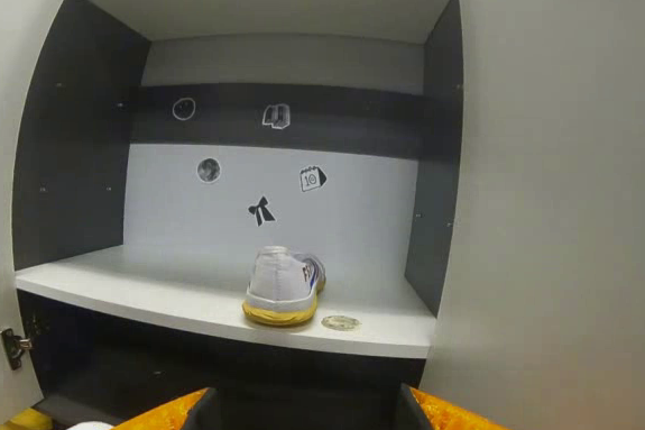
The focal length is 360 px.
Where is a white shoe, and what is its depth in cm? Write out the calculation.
Pixel: (286, 282)
Opposite edges: (251, 279), (317, 297)
Size in the image = √((317 − 251)² + (297 − 279)²) = 68 px
True size ≈ 6.0 cm
Depth = focal length × true size / size in the image = 360 × 6.0 / 68 = 31.8 cm
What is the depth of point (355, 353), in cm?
28.9
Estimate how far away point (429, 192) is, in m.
0.446
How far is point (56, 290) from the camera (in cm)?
31.2
